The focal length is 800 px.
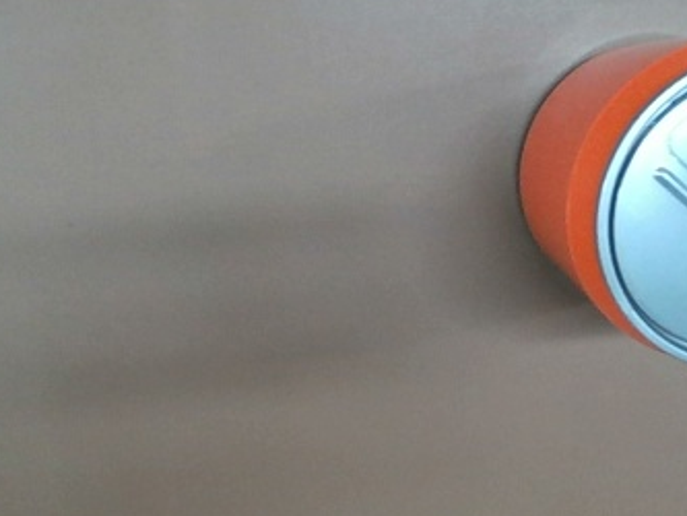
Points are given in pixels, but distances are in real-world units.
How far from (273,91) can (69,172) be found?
0.170 meters

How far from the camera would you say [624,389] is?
0.633 metres

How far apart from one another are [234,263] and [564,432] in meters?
0.302

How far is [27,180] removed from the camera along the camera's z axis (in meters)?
0.627

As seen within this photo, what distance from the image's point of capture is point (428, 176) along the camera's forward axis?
0.605 meters

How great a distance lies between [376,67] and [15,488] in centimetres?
47.0

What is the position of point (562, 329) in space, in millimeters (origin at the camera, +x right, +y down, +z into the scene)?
(174, 57, 625)

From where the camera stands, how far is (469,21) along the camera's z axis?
57.8cm

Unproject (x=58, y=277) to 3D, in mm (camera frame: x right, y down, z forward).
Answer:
(-226, 16, 644)

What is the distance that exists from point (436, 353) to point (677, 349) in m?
0.248

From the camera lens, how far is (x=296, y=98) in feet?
1.964

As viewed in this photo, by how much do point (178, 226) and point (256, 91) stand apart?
0.393 ft

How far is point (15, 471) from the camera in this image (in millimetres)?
687

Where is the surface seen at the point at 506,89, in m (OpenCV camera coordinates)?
(0.119, -0.122, 0.587)

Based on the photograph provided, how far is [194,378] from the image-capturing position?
0.656 meters

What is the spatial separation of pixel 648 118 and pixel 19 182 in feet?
1.521

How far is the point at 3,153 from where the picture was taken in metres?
0.623

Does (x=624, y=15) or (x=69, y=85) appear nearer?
(x=624, y=15)

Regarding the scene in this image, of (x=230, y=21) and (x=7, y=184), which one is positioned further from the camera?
(x=7, y=184)

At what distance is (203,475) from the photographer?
0.676m
